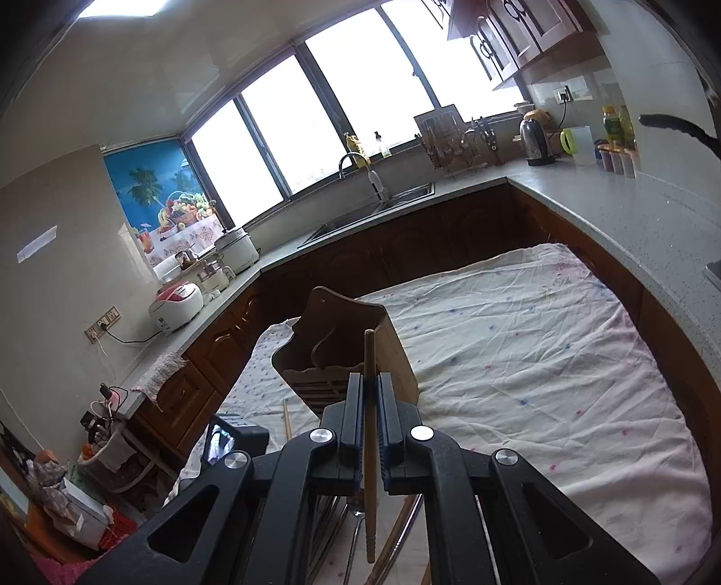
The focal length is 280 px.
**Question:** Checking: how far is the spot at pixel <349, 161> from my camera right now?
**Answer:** 66.0 in

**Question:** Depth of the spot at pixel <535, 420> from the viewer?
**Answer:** 9.7 in

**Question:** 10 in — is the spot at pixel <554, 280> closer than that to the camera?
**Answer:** no

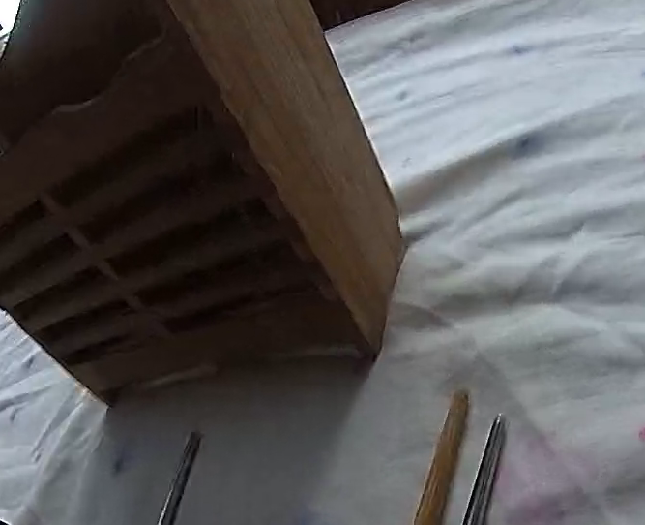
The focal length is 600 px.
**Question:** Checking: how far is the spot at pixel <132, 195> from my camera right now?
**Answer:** 6.6 in

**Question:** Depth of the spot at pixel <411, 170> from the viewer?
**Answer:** 10.5 in

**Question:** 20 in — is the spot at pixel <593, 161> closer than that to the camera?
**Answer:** yes

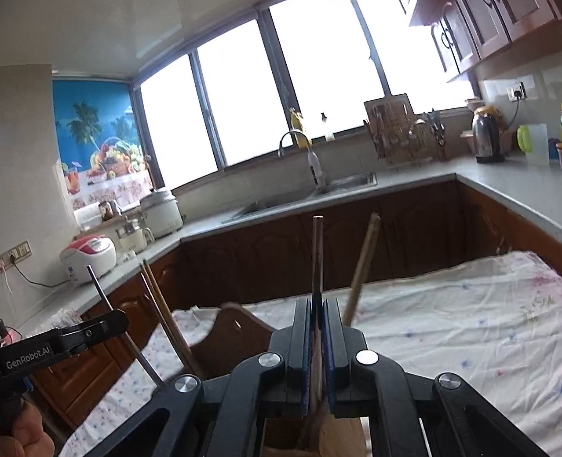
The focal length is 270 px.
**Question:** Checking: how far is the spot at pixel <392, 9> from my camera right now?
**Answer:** 51.4 in

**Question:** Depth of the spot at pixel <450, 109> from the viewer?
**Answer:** 53.6 in

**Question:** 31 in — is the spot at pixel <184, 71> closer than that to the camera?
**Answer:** no

